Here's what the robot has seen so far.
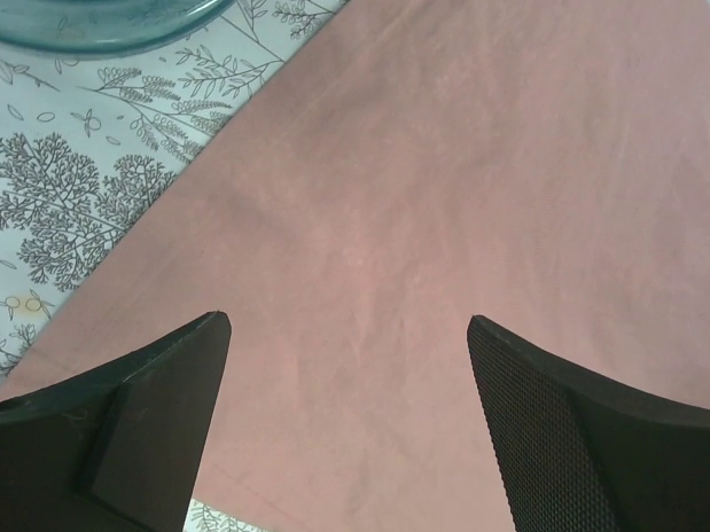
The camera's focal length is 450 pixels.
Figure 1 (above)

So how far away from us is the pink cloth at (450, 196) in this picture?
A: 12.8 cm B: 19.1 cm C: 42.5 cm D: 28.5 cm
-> D: 28.5 cm
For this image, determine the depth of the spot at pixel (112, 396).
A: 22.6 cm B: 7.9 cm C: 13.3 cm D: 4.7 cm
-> B: 7.9 cm
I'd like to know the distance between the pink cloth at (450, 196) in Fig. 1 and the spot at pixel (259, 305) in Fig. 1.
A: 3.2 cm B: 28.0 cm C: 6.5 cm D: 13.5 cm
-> D: 13.5 cm
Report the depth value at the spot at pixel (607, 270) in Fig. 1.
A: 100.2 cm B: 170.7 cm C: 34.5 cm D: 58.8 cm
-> C: 34.5 cm
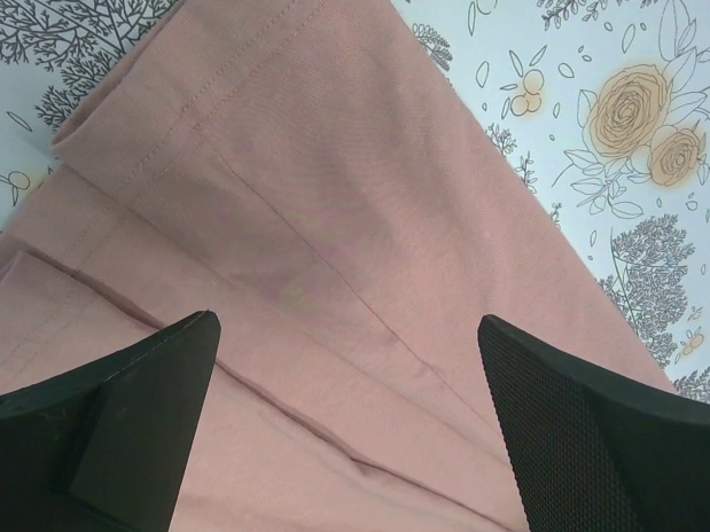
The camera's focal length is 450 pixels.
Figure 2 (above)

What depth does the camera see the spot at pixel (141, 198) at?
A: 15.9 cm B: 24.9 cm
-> A: 15.9 cm
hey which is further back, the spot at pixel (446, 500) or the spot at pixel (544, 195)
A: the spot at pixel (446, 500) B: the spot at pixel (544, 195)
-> A: the spot at pixel (446, 500)
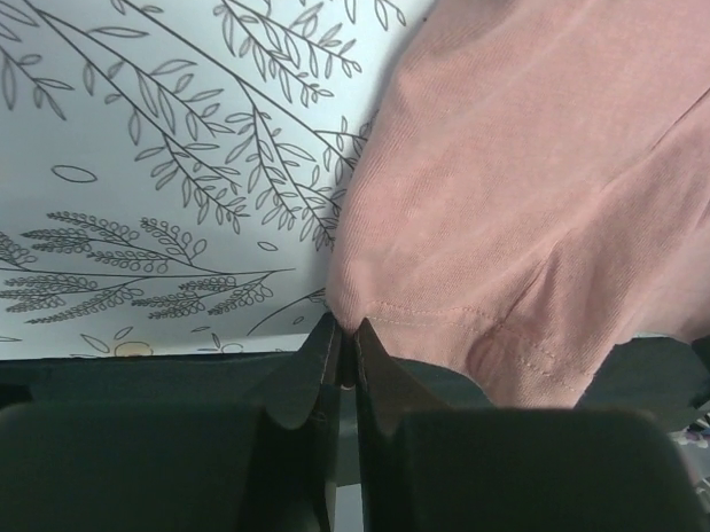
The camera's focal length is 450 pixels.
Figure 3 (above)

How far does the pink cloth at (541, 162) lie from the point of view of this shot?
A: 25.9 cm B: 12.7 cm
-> B: 12.7 cm
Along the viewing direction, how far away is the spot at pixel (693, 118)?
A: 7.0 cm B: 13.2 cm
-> B: 13.2 cm
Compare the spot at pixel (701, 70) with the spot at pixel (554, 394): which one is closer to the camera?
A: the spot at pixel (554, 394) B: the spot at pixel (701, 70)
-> B: the spot at pixel (701, 70)
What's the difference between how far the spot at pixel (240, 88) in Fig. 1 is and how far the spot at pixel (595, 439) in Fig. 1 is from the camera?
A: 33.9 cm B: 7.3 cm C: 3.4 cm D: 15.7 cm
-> D: 15.7 cm
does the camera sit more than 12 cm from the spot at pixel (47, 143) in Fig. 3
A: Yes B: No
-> B: No
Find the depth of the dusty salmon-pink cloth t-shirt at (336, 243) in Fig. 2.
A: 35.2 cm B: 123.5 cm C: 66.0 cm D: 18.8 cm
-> D: 18.8 cm
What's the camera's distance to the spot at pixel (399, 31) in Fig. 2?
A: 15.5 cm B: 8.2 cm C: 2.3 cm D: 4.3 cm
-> A: 15.5 cm
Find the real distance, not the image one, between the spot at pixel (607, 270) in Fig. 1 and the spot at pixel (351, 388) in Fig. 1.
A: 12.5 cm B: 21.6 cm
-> B: 21.6 cm
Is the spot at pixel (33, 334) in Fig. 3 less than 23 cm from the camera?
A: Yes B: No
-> A: Yes
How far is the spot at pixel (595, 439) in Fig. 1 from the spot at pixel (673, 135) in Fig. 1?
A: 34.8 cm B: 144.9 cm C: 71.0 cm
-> A: 34.8 cm
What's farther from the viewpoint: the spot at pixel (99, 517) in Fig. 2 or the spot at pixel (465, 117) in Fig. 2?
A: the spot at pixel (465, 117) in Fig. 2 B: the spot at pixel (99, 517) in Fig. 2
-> A: the spot at pixel (465, 117) in Fig. 2
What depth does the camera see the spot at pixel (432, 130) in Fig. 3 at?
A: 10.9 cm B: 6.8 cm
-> A: 10.9 cm
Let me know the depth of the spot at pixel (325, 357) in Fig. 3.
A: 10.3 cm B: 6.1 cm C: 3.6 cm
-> A: 10.3 cm
